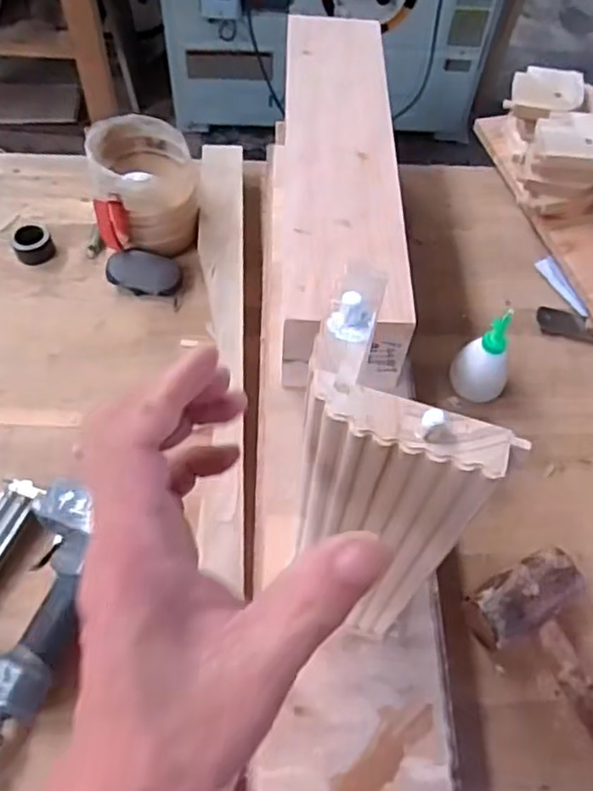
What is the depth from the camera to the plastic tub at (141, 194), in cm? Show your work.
Opposite edges: (143, 115), (143, 250)
Real span parallel to the image plane ≈ 17.0 cm
Apparent span = 250 - 115 = 135 px
Focal length ≈ 670 px
Depth = focal length · real span / apparent span = 670 · 17.0 / 135 = 84.4 cm
